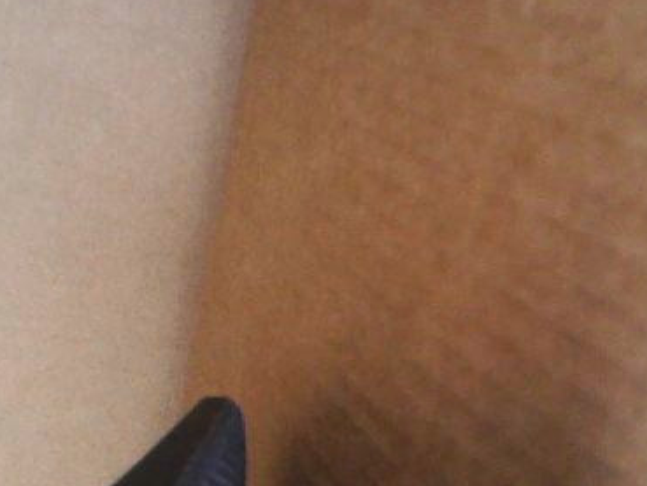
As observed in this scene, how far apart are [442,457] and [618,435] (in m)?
0.026

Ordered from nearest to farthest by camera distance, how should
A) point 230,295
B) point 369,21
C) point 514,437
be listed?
point 514,437
point 369,21
point 230,295

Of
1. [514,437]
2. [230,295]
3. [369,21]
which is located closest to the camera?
[514,437]

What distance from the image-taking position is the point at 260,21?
0.162 metres

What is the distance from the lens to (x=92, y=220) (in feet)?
0.585

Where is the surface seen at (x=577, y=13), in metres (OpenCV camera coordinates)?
(0.024, -0.022, 0.080)

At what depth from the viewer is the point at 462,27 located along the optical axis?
0.098 metres

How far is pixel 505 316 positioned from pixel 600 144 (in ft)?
0.066

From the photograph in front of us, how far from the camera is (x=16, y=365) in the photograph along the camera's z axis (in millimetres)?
186

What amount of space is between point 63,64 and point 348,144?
7.6 cm

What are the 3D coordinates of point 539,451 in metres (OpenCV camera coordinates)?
(0.020, 0.020, 0.081)

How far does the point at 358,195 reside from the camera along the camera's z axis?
0.385 ft

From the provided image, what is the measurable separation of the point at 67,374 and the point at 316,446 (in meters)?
0.082

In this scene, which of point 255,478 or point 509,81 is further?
point 255,478

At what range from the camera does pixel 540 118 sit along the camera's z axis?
0.276 ft

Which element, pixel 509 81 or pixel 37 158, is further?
pixel 37 158

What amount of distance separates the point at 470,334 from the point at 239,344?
70 millimetres

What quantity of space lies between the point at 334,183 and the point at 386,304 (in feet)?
0.080

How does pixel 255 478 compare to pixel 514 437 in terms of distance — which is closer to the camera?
pixel 514 437

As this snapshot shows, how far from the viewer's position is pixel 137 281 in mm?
181

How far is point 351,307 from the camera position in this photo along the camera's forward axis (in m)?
0.117

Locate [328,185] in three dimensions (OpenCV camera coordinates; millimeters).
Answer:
(1, -8, 126)

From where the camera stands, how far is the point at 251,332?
0.150 meters
